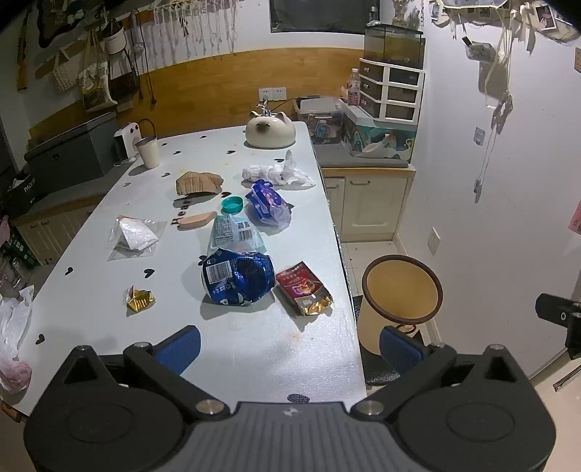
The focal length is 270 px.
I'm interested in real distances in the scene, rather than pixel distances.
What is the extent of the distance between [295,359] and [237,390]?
88 mm

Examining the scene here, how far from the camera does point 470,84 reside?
2.054 ft

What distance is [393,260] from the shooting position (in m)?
0.805

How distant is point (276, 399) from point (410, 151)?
4.349 ft

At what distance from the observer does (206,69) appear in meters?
1.301

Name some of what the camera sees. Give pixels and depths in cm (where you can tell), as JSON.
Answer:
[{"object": "small gold wrapper", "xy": [139, 298], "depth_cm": 42.0}, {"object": "teal cap", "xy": [232, 204], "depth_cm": 61.4}, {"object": "crumpled blue bag", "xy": [268, 203], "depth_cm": 51.9}, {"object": "cat-shaped ceramic pot", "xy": [268, 132], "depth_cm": 80.6}, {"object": "white table", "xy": [90, 225], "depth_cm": 62.2}, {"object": "clear plastic bag", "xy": [133, 237]}]

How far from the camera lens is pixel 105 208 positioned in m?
0.678

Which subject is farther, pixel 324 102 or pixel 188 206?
pixel 324 102

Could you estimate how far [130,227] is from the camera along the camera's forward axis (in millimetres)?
521

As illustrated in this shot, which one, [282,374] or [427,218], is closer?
[282,374]

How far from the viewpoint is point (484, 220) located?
0.730 m

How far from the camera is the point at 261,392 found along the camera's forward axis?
1.049ft

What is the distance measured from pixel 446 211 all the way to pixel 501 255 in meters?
0.382

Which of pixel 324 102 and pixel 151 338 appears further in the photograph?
pixel 324 102

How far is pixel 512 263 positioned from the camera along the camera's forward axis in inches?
23.76

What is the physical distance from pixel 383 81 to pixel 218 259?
109.2 centimetres

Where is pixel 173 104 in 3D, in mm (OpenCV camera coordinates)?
(-766, -1057, 1435)

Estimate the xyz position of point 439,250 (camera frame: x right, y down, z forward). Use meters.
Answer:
(0.662, -0.065, 1.066)
